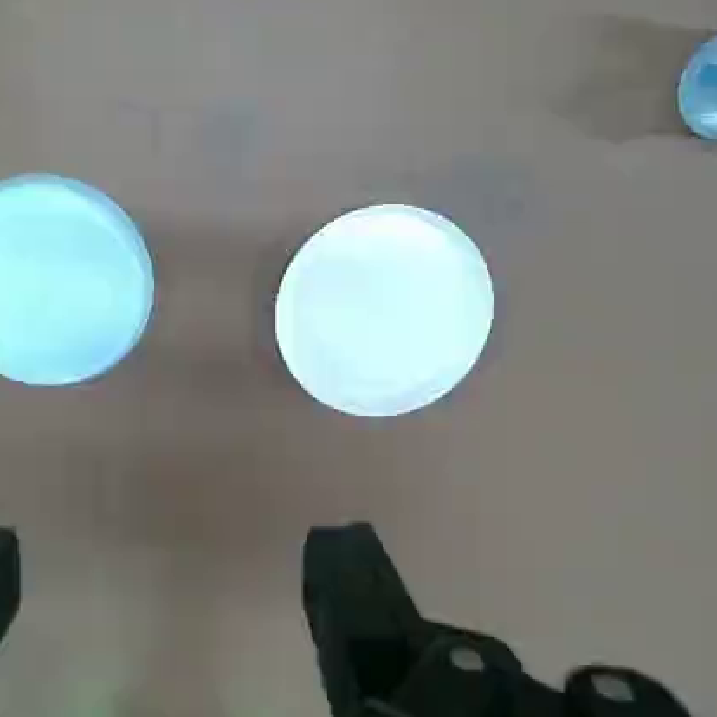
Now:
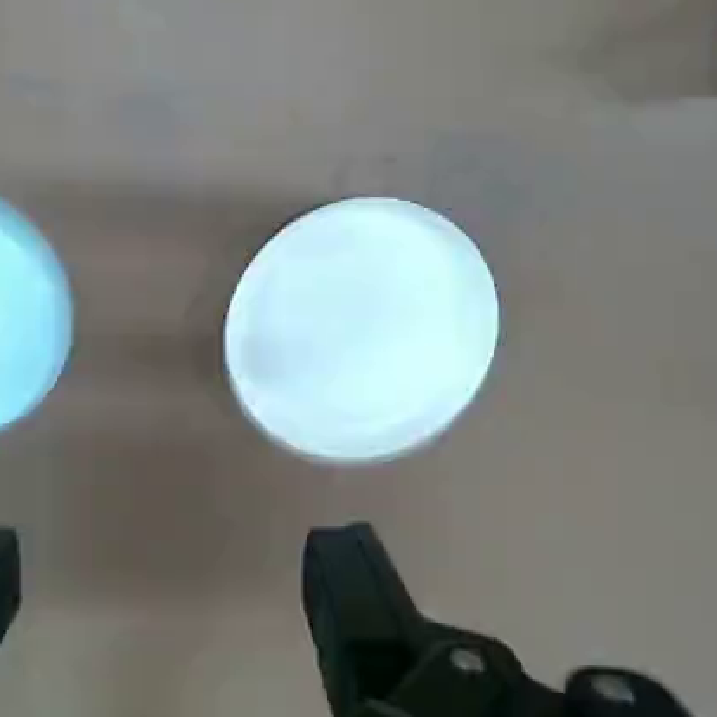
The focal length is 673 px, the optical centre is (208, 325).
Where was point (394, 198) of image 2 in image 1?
[410, 205]
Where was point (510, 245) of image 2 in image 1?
[504, 247]
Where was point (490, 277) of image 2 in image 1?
[486, 271]
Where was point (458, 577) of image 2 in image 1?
[455, 526]
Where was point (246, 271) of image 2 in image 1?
[291, 263]
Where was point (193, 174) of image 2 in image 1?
[254, 180]
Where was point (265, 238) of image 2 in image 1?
[307, 236]
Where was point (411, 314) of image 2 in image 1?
[422, 299]
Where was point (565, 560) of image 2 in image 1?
[546, 515]
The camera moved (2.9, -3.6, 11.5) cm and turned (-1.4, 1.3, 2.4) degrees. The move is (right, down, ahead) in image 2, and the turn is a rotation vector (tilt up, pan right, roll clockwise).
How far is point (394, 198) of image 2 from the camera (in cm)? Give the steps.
Match in image 1: (410, 205)
Lens distortion: small
With the camera's turn undone = (410, 205) rotated by (1.4, -1.3, -2.4) degrees = (389, 181)
Parallax in y = 181 - 198 = -17 px
Pixels from centre = 181 - 325 = -144 px
Depth = (focal length * move down - pixels from centre * move ahead) / parallax = (673 * (-3.6) - (-144) * 11.5) / (-17) = (-2422.8 - (-1656)) / (-17) = -766.8 / (-17) = 45.1 cm
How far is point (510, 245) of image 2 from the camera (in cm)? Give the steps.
Match in image 1: (504, 247)
Lens distortion: small
With the camera's turn undone = (504, 247) rotated by (1.4, -1.3, -2.4) degrees = (483, 219)
Parallax in x = 483 - 510 = -27 px
Pixels from centre = 483 - 208 = 275 px
Depth = (focal length * move right - pixels from centre * move ahead) / parallax = (673 * 2.9 - 275 * 11.5) / (-27) = (1951.7 - 3162.5) / (-27) = -1210.8 / (-27) = 44.8 cm
